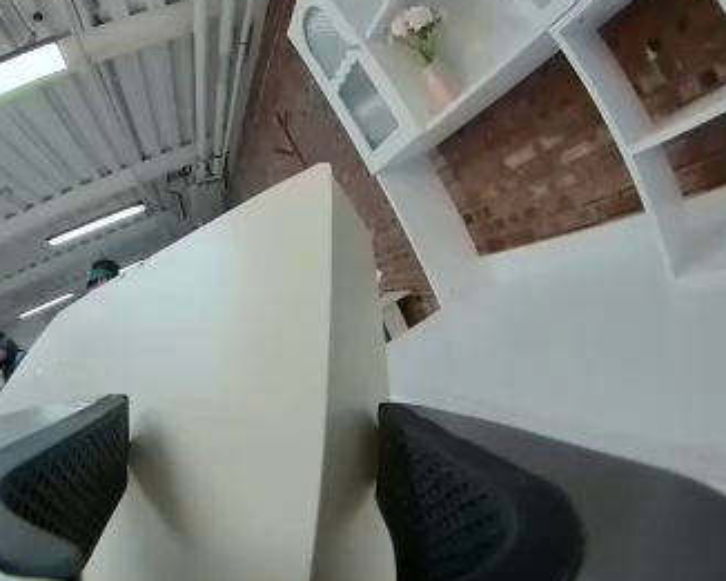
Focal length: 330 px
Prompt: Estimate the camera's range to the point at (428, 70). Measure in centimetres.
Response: 81.9 cm

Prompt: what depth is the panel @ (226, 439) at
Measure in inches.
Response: 3.8 in

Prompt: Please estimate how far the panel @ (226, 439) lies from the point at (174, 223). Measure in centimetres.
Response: 509.0 cm

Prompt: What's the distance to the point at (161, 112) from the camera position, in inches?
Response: 96.5 in

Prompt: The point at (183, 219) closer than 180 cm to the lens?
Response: no

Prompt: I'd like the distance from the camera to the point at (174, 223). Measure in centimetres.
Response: 431.5 cm

